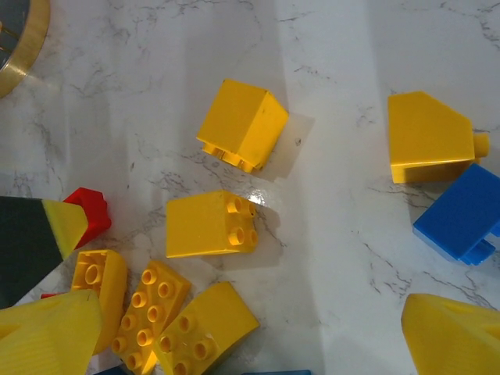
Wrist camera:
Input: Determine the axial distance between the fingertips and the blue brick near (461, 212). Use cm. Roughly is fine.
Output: The blue brick near (461, 212): 3cm.
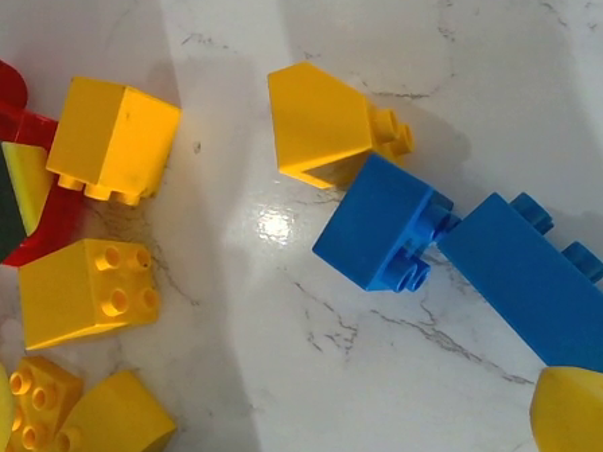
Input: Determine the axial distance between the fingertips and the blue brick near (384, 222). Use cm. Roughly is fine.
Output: The blue brick near (384, 222): 5cm.
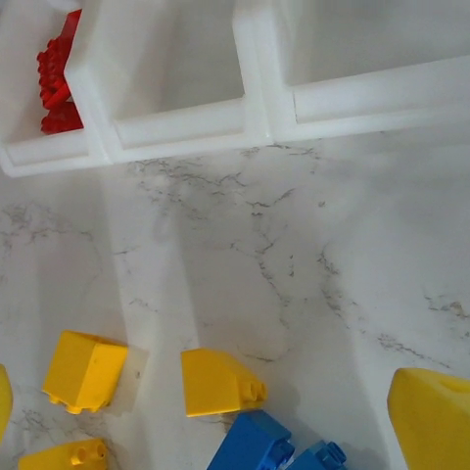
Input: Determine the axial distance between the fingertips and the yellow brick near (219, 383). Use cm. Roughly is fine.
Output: The yellow brick near (219, 383): 7cm.
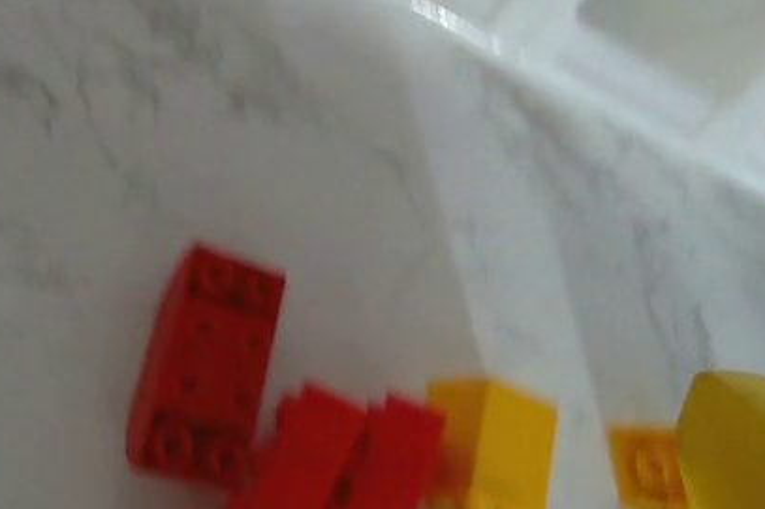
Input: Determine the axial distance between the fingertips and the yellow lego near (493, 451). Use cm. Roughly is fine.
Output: The yellow lego near (493, 451): 9cm.
